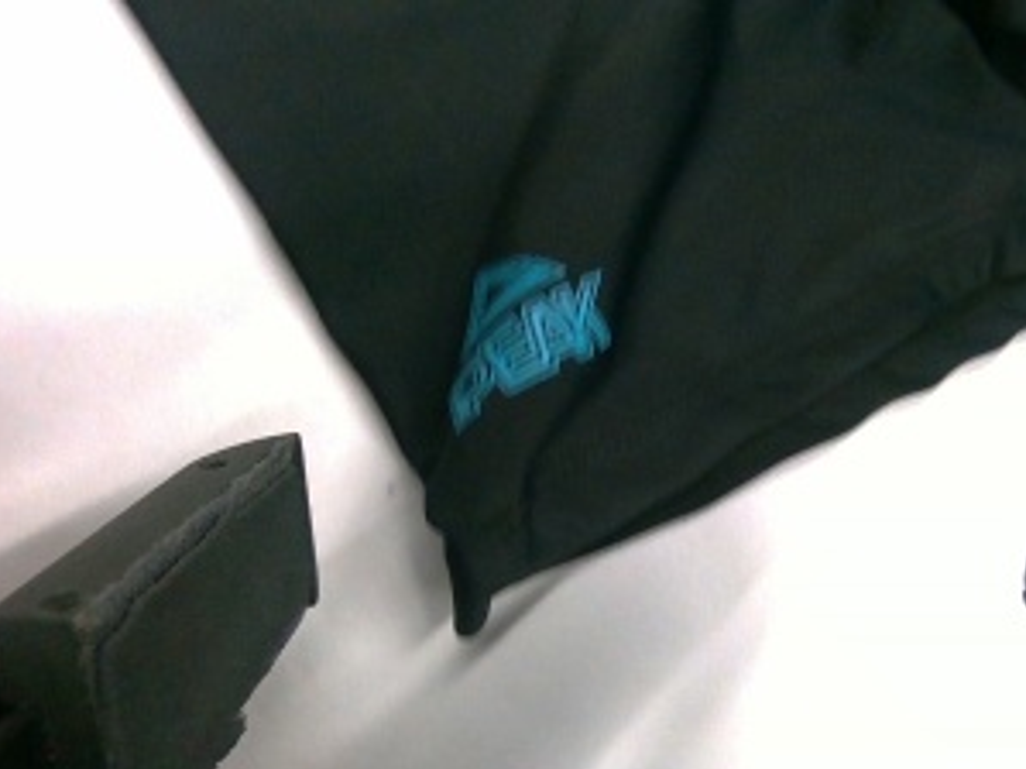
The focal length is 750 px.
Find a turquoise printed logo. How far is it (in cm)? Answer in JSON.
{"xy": [530, 338], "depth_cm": 12.5}
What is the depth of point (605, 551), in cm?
13.1
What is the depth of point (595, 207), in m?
0.147
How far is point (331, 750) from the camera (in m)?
0.104
